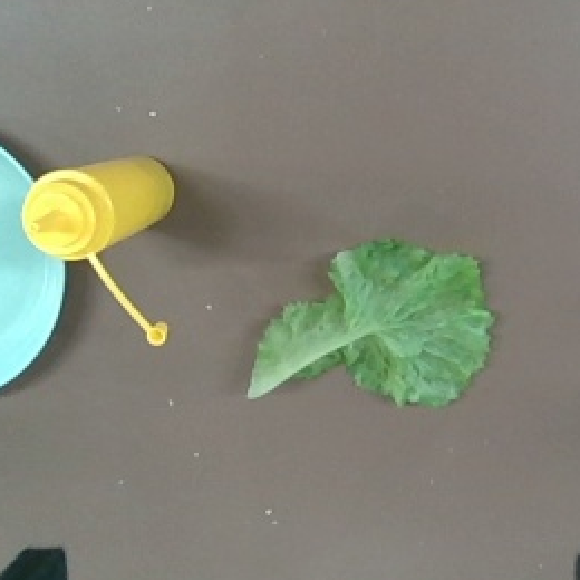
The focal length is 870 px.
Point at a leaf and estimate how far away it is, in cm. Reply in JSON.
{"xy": [409, 322], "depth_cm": 58.3}
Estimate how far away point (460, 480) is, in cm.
62.5
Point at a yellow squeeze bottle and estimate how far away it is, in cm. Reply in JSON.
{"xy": [81, 210], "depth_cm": 43.5}
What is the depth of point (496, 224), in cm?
58.9
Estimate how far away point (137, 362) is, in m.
0.608
